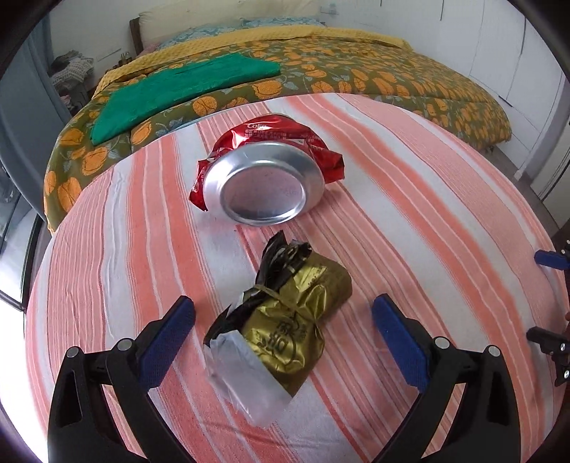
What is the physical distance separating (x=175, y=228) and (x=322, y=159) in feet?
0.346

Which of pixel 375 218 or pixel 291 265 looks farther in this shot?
pixel 375 218

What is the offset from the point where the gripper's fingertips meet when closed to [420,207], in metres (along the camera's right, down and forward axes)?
(0.107, -0.060, 0.017)

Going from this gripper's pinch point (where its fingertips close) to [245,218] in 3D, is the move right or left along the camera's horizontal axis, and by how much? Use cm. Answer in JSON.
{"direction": "left", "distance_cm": 2.3}

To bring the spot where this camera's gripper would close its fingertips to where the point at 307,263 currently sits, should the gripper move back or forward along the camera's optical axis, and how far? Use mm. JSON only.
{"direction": "back", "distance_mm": 30}

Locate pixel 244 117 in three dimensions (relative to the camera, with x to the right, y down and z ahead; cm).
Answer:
(-4.3, -13.3, 21.0)

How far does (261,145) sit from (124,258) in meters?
0.121

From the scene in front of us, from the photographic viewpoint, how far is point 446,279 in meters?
0.115

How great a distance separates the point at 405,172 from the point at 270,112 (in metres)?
0.156

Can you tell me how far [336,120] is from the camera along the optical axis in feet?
0.686

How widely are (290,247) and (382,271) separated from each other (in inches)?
2.37

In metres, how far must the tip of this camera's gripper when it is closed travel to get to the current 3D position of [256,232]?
0.043

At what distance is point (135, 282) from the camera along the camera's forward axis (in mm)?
115

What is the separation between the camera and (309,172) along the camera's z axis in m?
0.103

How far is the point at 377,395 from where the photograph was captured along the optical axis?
0.272 ft

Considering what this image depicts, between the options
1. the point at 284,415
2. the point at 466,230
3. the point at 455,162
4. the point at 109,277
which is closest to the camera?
the point at 284,415

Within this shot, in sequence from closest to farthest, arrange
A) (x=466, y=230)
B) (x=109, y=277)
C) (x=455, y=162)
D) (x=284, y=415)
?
(x=284, y=415)
(x=109, y=277)
(x=466, y=230)
(x=455, y=162)

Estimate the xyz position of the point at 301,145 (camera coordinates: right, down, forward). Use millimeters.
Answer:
(8, -46, 99)

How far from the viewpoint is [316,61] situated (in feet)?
1.113

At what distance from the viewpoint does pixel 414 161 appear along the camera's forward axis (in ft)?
0.587

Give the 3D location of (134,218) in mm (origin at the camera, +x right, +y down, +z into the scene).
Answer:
(-117, -16, 142)

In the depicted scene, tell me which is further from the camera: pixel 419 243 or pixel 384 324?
pixel 419 243

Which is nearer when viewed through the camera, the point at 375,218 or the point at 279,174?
the point at 279,174

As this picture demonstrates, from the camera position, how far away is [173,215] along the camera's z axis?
143 mm

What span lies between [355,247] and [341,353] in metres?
0.064

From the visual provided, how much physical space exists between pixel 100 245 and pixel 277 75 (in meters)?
0.346

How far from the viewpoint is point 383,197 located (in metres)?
0.152
